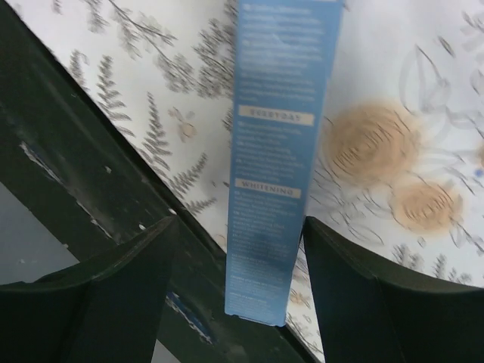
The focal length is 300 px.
> How far forward must the end effector still travel before its fingertips draw even with the light blue carton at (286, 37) (cm)? Roughly is fine.
2
> Does reaching the light blue carton mean moving the hand left or right?
right
